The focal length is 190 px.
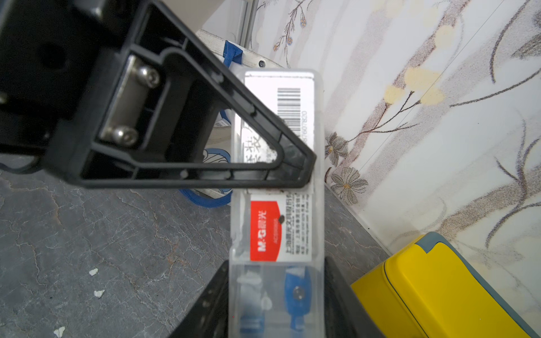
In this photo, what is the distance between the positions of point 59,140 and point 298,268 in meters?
0.099

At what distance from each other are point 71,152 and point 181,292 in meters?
0.287

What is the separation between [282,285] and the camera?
80 mm

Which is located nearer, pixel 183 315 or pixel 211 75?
pixel 211 75

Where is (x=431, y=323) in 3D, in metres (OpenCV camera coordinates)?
(0.182, 0.172, 0.220)

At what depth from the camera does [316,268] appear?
8.0 cm

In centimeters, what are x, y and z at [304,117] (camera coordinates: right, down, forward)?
(1.3, -1.8, 8.0)

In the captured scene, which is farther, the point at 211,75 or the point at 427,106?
the point at 427,106

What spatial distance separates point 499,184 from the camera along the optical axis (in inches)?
12.87

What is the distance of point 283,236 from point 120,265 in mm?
323

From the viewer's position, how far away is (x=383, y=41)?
1.382 feet

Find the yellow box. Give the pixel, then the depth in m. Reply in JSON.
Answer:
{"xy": [439, 292], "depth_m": 0.245}

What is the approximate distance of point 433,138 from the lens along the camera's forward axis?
383 millimetres

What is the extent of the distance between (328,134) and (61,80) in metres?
0.547

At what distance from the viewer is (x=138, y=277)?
275 millimetres

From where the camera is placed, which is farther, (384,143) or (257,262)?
(384,143)

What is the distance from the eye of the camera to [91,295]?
0.248m

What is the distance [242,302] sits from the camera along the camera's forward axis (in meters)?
0.079
